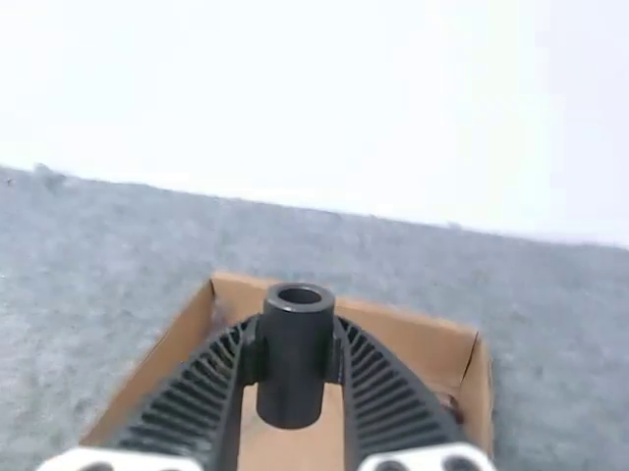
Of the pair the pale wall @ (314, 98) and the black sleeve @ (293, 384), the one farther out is the pale wall.
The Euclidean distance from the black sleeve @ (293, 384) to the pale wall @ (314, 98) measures 26 cm.
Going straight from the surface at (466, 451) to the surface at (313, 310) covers 5 cm.
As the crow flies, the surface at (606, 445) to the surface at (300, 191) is 27 cm.
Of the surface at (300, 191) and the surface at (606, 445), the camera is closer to the surface at (606, 445).
